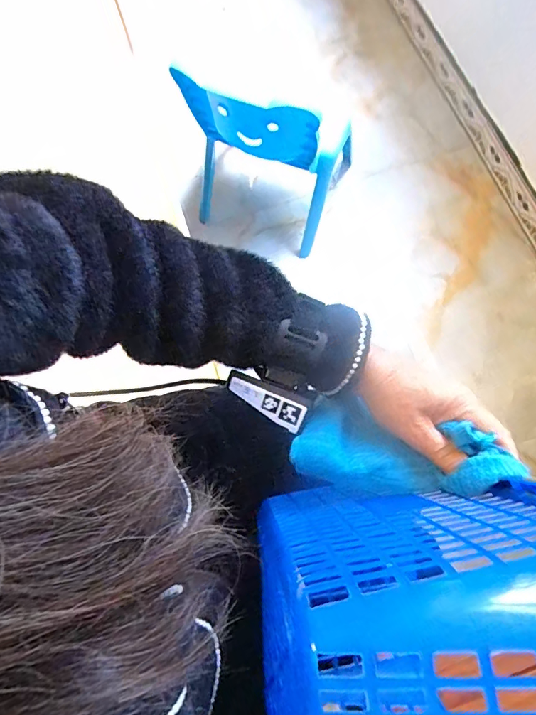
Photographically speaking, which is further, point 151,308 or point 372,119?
point 372,119

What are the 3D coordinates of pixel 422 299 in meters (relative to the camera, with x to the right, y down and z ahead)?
(0.425, -0.159, 1.179)

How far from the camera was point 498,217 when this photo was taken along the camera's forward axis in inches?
46.03

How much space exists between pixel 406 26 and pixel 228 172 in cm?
83.0

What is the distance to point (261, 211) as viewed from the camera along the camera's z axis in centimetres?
125.9

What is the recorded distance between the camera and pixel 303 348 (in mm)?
305

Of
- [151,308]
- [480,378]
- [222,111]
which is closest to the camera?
[151,308]

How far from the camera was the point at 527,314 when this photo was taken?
1167 mm

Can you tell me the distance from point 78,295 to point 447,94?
1.512 m

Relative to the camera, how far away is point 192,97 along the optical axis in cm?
86.9

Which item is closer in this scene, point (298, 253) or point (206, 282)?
point (206, 282)

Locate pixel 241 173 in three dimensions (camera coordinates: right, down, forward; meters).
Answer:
(-0.082, -0.563, 1.312)

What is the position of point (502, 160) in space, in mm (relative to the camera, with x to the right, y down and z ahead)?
(658, -552, 1203)

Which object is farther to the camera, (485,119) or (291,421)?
(485,119)

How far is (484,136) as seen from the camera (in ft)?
4.105

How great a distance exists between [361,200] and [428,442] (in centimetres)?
108.9

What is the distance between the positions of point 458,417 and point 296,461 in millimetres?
121

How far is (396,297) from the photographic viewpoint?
1.168m

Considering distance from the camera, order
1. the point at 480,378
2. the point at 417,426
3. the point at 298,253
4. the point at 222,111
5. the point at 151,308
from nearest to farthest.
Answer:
1. the point at 151,308
2. the point at 417,426
3. the point at 222,111
4. the point at 480,378
5. the point at 298,253

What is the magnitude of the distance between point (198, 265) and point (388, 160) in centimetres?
118.3

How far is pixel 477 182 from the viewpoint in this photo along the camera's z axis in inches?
47.50

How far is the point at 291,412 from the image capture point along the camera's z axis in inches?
12.80

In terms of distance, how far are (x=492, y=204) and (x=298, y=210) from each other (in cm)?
53.6
